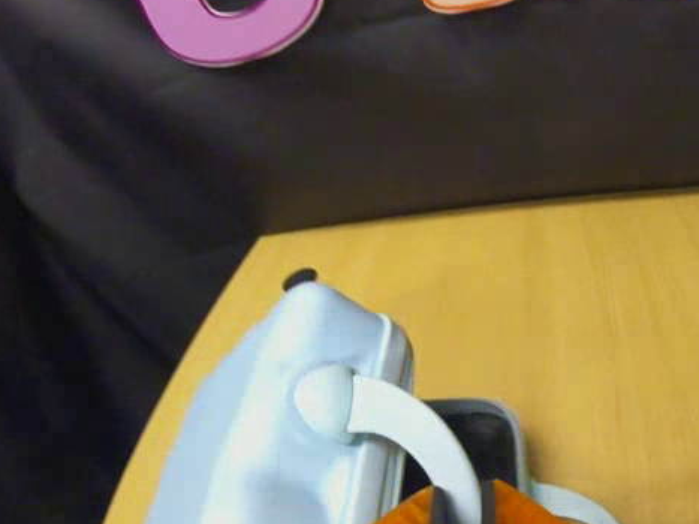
The camera's distance to the point at column 677, row 373 is greater than its distance to the point at column 642, row 484 by 6.4 cm.
The camera is separated from the point at column 584, row 111 by 50.4 cm.
Between the point at column 669, row 142 and the point at column 585, row 508, the more distant from the lens is the point at column 669, row 142.
Comparing the point at column 350, row 160 and the point at column 288, row 11, the more distant object is the point at column 350, row 160.
Straight-line distance, the point at column 669, row 142 to the point at column 288, row 11: 51.0 cm.
Straight-line distance, the point at column 677, row 373 to the point at column 584, row 111: 36.5 cm.
The segment joining the point at column 642, row 484 and the point at column 585, row 508 has a length of 6.7 cm.
